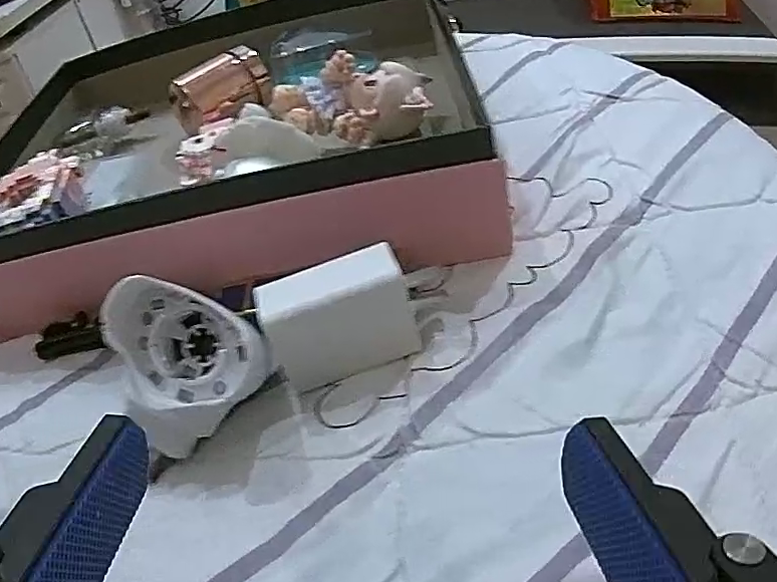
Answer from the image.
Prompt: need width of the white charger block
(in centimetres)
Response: 5.0 centimeters

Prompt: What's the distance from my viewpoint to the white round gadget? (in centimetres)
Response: 20.7 centimeters

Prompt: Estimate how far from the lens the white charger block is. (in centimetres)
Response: 20.7 centimeters

